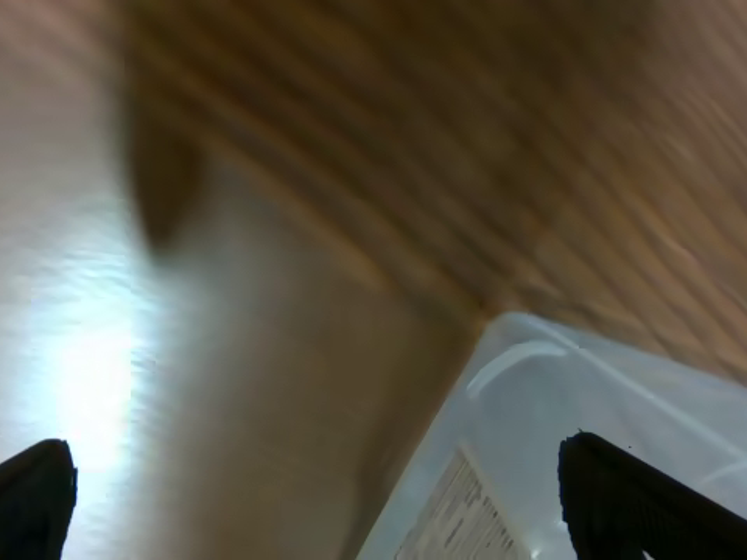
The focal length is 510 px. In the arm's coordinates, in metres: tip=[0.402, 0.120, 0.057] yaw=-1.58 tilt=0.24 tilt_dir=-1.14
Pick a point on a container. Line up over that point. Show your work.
Container: at (610, 420)
Where the gripper would land: (284, 316)
Error right in the image ≈ 0.132 m
Error up in the image ≈ -0.057 m
Image right, in the arm's axes = (cos(yaw), sin(yaw)) = (cos(-1.58), sin(-1.58)) = (-0.009, -1.000)
Image up, in the arm's axes = (-sin(yaw), cos(yaw)) = (1.000, -0.009)
Move = error right * image right + error up * image up = 0.132 * (-0.009, -1.000) + (-0.057) * (1.000, -0.009) = (-0.058, -0.131) m
Target = tip + move = (0.402, 0.120) + (-0.058, -0.131) = (0.344, -0.011) m
Length of the move = sqrt((-0.058)^2 + (-0.131)^2) = 0.143 m
Lined up to begin with (within 0.02 m)? 0.143 >= 0.02, so no
